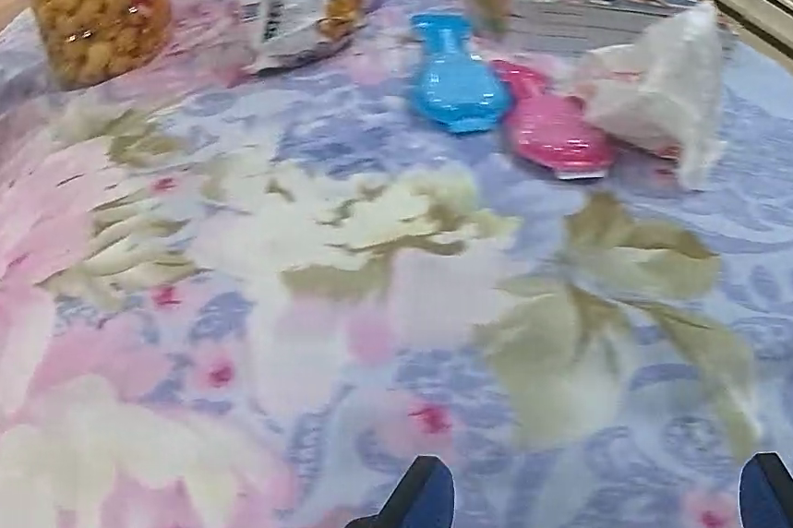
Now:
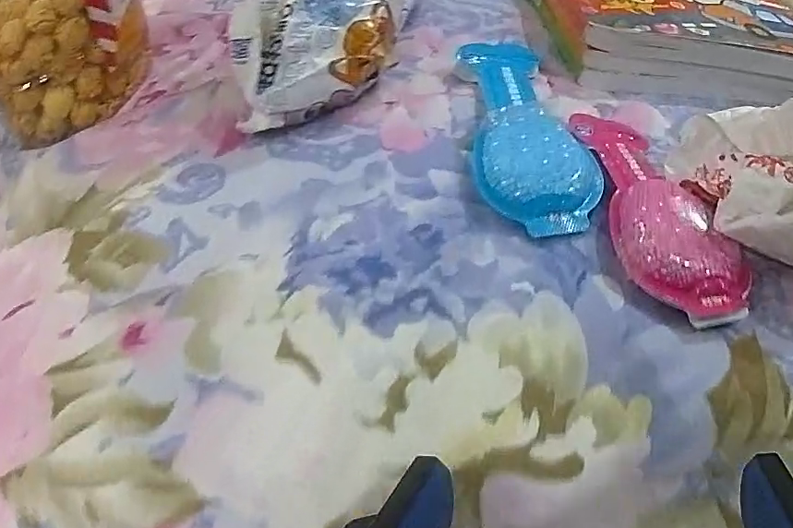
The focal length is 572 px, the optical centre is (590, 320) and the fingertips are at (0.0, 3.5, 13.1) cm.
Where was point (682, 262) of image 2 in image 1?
[555, 139]
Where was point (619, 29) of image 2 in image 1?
[534, 0]
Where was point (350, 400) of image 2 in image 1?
[314, 210]
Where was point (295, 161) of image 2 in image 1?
[287, 90]
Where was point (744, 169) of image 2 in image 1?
[609, 81]
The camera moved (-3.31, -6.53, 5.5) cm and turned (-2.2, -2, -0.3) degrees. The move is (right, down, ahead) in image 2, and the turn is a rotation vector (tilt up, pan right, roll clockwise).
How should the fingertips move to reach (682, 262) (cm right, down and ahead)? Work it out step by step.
Same point in image 1: (555, 139)
Lens distortion: small
With the camera's turn undone = (555, 139) rotated by (2.2, 2, 0.3) degrees = (576, 115)
Disparity in y = 115 - 262 = -147 px
Pixels from centre = 115 - 320 = -205 px
Depth = (focal length * move down - pixels from centre * move ahead) / disparity = (572 * (-6.53) - (-205) * 5.5) / (-147) = (-3735.16 - (-1127.5)) / (-147) = -2607.66 / (-147) = 17.7 cm
Right of the camera = (x - centre x) * depth / focal length = (682 - 590) * 17.7 / 572 = 2.8 cm
Down from the camera = (y - centre y) * depth / focal length = (262 - 320) * 17.7 / 572 = -1.8 cm
Offset = (right, down, depth) - fingertips = (2.8, -1.8, 17.7) - (0.0, 3.5, 13.1) = (2.8, -5.3, 4.6) cm
If I closed now, would that point be between the fingertips? no
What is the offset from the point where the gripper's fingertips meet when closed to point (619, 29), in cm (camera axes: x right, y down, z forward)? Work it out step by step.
Same point in image 1: (534, 0)
Lens distortion: too large to triangulate
Estimated depth: about 22.3 cm
Right of the camera: about 1.3 cm
Down from the camera: about -12.5 cm
Offset = (right, down, depth) - fingertips = (1.3, -12.5, 22.3) - (0.0, 3.5, 13.1) = (1.3, -16.0, 9.2) cm
If I closed now, would that point be between the fingertips? no
